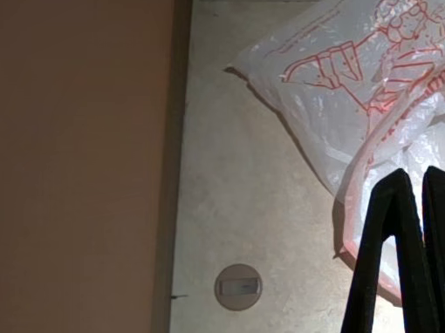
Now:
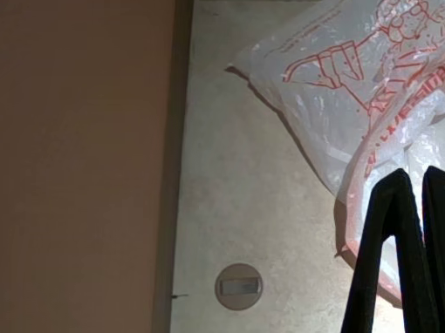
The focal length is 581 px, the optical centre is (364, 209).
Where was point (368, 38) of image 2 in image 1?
[367, 39]
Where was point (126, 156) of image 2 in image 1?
[126, 157]
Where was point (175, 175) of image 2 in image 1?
[174, 176]
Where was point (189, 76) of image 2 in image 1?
[188, 76]
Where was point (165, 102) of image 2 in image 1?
[164, 103]
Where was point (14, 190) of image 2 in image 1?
[14, 192]
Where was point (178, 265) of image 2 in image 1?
[177, 266]
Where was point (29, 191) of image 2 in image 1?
[28, 192]
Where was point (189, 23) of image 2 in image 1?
[188, 23]
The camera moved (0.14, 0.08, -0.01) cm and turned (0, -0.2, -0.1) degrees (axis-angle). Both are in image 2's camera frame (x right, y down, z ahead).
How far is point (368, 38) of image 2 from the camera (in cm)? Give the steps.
Match in image 1: (367, 39)
Lens distortion: small
With the camera's turn undone = (367, 39) rotated by (0, 0.2, 0.1) degrees = (369, 39)
Parallax in x = 369 − 368 = 1 px, too small to triangulate
Estimated depth ≈ 82.9 cm
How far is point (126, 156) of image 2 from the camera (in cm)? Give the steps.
Match in image 1: (126, 157)
Lens distortion: small
With the camera's turn undone = (126, 157) rotated by (0, 0.2, 0.1) degrees = (128, 157)
Parallax in x = 128 − 126 = 2 px, too small to triangulate
Estimated depth ≈ 60.4 cm
